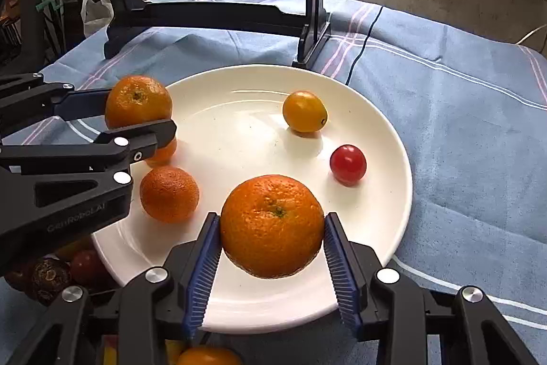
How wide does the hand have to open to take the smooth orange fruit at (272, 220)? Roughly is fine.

41 mm

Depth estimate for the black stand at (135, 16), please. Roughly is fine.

448 mm

